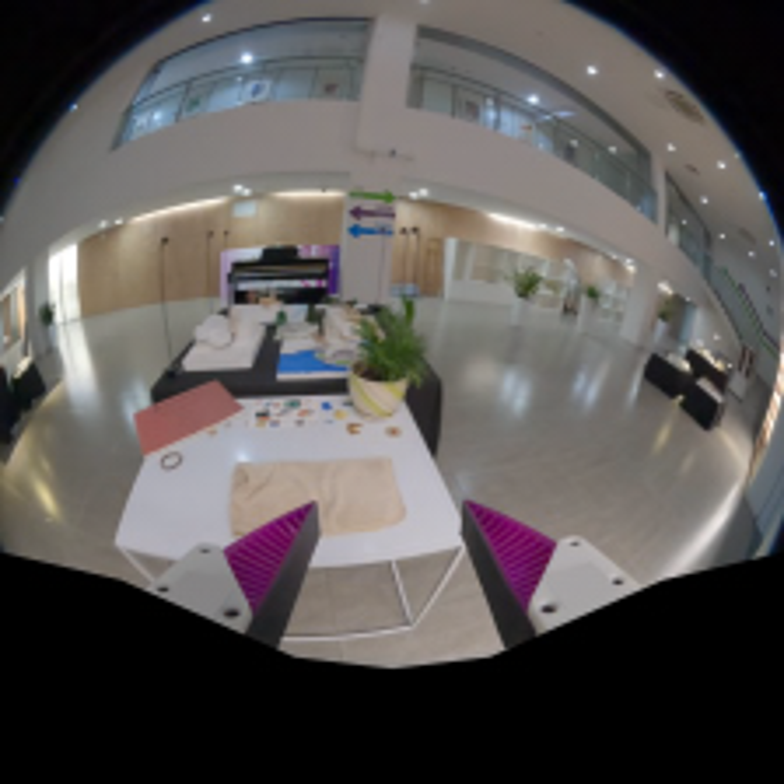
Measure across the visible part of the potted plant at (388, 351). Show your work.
Real size ~ 30.4 cm
Edge pixels: (388, 309), (388, 414)
Size in the image = 414 - 309 = 105 px
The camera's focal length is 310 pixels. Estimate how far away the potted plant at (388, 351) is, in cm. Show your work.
Distance from the camera = focal length * real size / size in the image = 310 * 30.4 / 105 = 89.8 cm
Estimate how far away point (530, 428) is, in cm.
242.3
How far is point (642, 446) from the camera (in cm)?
226.3
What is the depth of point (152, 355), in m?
3.009
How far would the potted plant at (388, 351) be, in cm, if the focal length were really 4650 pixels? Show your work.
Distance from the camera = focal length * real size / size in the image = 4650 * 30.4 / 105 = 1346.3 cm
